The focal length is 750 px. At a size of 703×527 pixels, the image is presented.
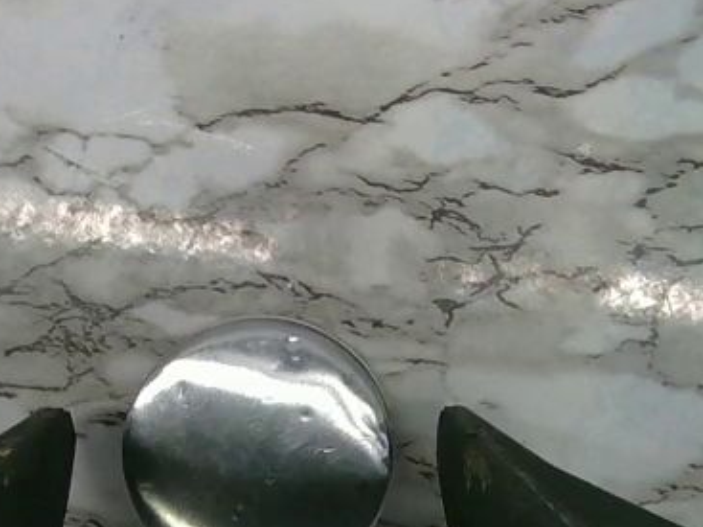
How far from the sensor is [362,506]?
0.446 feet

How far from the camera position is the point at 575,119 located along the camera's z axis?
0.513 feet

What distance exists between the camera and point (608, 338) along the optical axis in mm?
154

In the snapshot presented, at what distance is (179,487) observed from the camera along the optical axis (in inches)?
5.33

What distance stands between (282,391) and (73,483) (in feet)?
0.176

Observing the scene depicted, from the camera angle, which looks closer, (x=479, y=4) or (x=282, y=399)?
(x=282, y=399)

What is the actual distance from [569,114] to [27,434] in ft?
0.392

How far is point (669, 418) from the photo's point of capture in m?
0.153

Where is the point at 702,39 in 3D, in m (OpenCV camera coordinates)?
(0.068, -0.043, 0.157)

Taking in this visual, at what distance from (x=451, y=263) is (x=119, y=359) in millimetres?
71

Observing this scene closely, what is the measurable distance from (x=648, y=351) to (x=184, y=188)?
99mm

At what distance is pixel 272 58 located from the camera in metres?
0.157

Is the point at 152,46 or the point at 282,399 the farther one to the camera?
the point at 152,46

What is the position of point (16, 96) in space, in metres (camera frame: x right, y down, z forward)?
(-0.071, -0.035, 0.156)

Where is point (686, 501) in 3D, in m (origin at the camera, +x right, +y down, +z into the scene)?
(0.067, 0.048, 0.153)

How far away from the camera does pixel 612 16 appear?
0.517 ft

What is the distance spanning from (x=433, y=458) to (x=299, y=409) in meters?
0.034

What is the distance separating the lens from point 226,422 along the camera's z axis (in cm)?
13.6

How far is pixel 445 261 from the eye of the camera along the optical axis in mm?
155

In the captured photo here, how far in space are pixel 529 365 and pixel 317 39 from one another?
79mm
